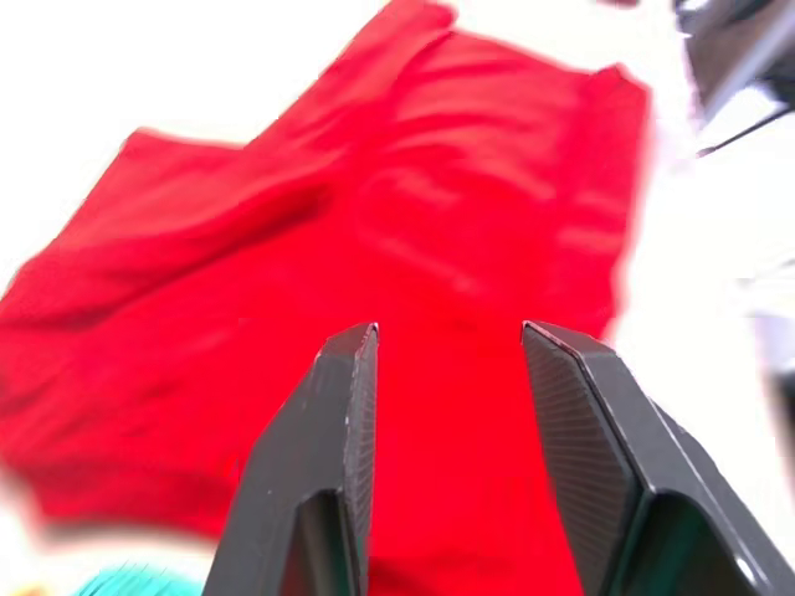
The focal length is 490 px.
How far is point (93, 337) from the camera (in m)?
0.20
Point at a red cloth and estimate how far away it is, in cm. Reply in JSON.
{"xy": [440, 195], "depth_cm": 27.8}
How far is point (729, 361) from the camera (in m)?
0.25
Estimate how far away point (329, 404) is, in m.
0.07
